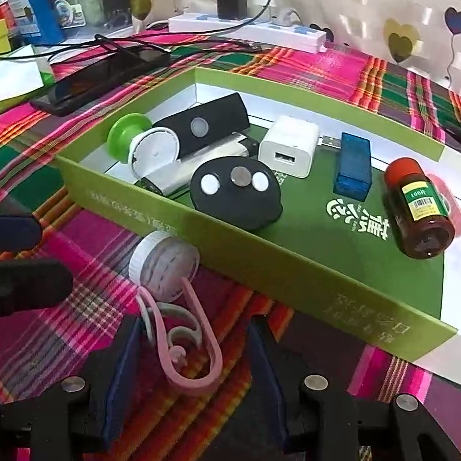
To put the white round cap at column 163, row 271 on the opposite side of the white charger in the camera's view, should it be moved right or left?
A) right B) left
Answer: A
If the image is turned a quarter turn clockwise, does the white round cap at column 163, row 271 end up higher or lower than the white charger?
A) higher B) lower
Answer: A
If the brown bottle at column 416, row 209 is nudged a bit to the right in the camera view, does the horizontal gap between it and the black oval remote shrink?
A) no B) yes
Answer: A
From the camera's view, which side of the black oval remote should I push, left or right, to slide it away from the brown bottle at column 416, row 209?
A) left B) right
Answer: B
